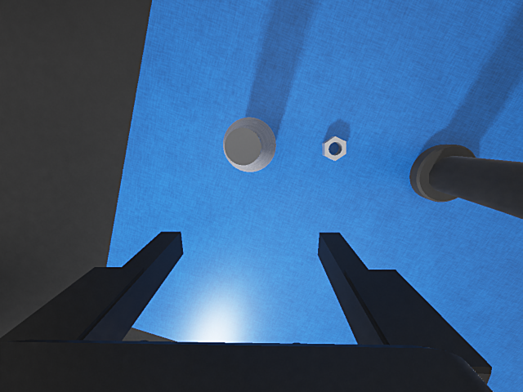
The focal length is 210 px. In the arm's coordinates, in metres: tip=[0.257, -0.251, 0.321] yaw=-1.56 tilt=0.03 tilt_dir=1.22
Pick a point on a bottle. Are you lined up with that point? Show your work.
Bottle: at (249, 144)
Going straight down, the gripper lands at: (263, 180)
Gap right in the picture ≈ -0.004 m
Gap up in the picture ≈ 0.062 m
Picture right, in the arm's axes = (cos(yaw), sin(yaw)) = (cos(-1.56), sin(-1.56)) = (0.011, -1.000)
Picture up, in the arm's axes = (-sin(yaw), cos(yaw)) = (1.000, 0.011)
Move = gap right × picture right + gap up × picture up = -0.004 × (0.011, -1.000) + 0.062 × (1.000, 0.011) = (0.062, 0.005) m
Goal = tip + move = (0.257, -0.251) + (0.062, 0.005) = (0.319, -0.246) m
Length of the move = √(0.062² + 0.005²) = 0.062 m
Lined up (within 0.02 m)? 0.062 ≥ 0.02, so no
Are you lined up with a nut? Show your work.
Nut: at (340, 148)
Going straight down, the gripper lands at: (263, 180)
Gap right in the picture ≈ 0.122 m
Gap up in the picture ≈ 0.054 m
Picture right, in the arm's axes = (cos(yaw), sin(yaw)) = (cos(-1.56), sin(-1.56)) = (0.011, -1.000)
Picture up, in the arm's axes = (-sin(yaw), cos(yaw)) = (1.000, 0.011)
Move = gap right × picture right + gap up × picture up = 0.122 × (0.011, -1.000) + 0.054 × (1.000, 0.011) = (0.055, -0.121) m
Goal = tip + move = (0.257, -0.251) + (0.055, -0.121) = (0.312, -0.372) m
Length of the move = √(0.055² + (-0.121)²) = 0.133 m
Lined up (within 0.02 m)? 0.133 ≥ 0.02, so no
